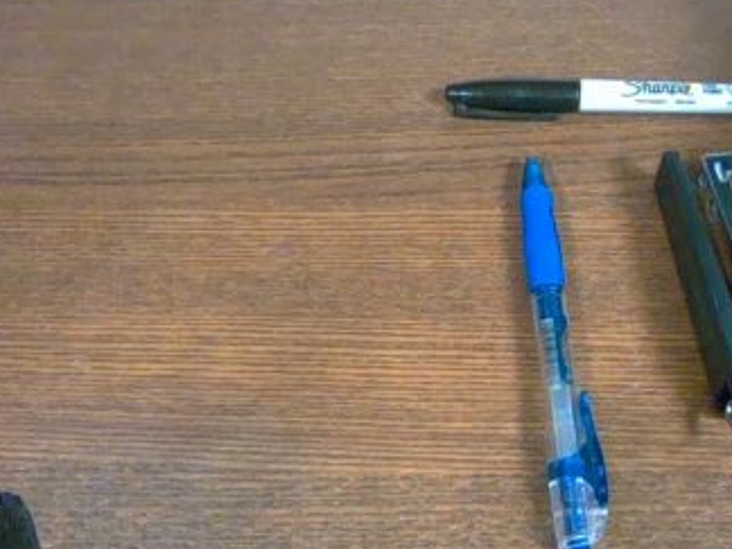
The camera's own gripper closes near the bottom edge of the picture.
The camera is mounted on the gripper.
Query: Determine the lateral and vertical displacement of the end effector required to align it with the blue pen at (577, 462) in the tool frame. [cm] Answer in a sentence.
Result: To center the blue pen at (577, 462) on the tool axis, the gripper moves 4.9 centimeters to the right and 6.4 centimeters down.
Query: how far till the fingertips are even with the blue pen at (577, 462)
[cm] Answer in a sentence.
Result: Along the tool axis, the blue pen sits beyond the tool tip by 8.6 centimeters.
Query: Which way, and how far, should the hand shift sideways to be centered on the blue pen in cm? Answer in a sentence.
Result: The side-to-side move that centers the gripper on the blue pen is 4.9 centimeters to the right.
